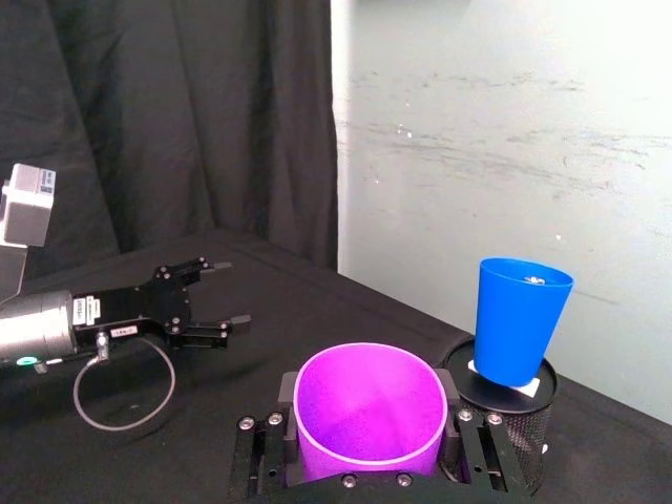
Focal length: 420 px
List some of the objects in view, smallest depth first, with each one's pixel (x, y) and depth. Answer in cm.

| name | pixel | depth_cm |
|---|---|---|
| blue cup | [521, 303] | 27.3 |
| black mesh container | [526, 417] | 28.4 |

